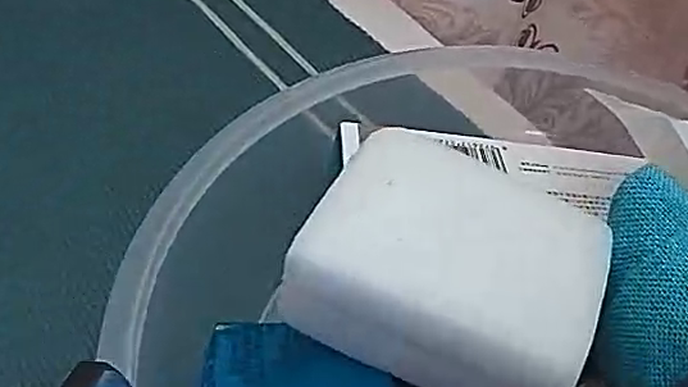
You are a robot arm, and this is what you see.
**Scanning the photo from its left edge to its right, does the centre come before or after the white sponge?
[A] after [B] before**
B

**Is the white sponge closer to the left or right edge of the photo?
[A] left [B] right**
B

